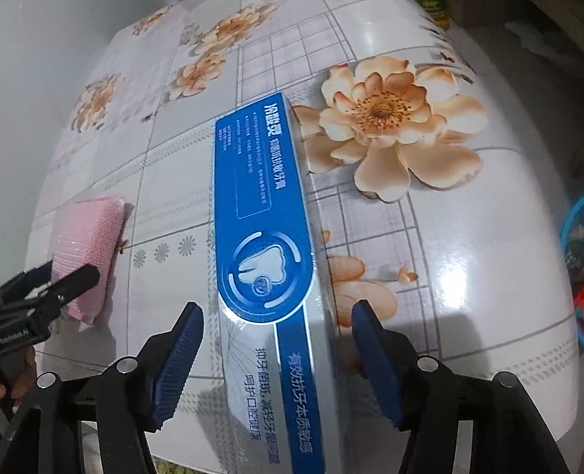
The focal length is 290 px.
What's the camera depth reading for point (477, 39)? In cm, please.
65.1
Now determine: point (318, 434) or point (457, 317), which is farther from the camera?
point (457, 317)
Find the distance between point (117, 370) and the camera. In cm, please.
6.6
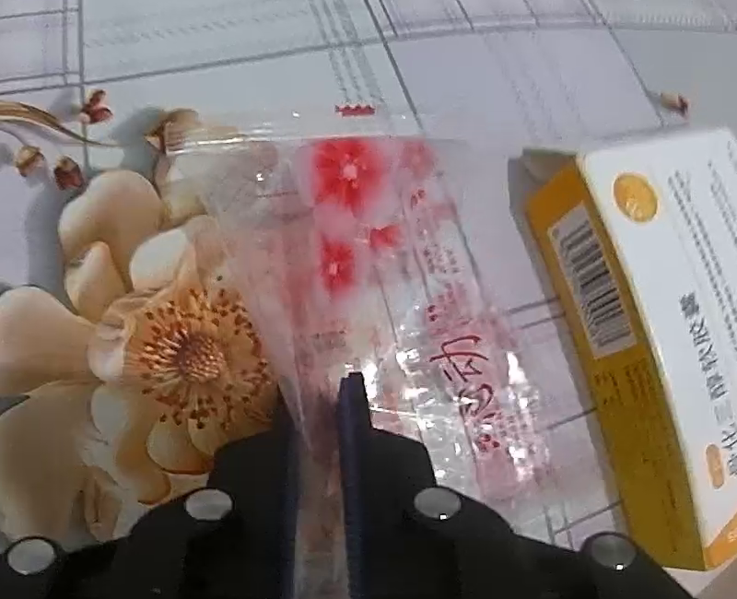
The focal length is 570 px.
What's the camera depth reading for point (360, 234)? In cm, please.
15.0
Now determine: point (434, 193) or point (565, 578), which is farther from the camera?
point (434, 193)
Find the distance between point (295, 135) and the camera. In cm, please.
15.8
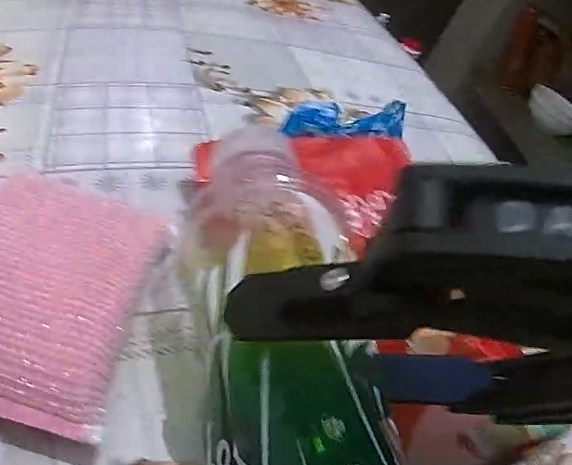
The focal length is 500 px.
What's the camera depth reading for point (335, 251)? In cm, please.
16.2
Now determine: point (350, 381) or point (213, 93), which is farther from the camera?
point (213, 93)
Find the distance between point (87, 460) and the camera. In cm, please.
15.2
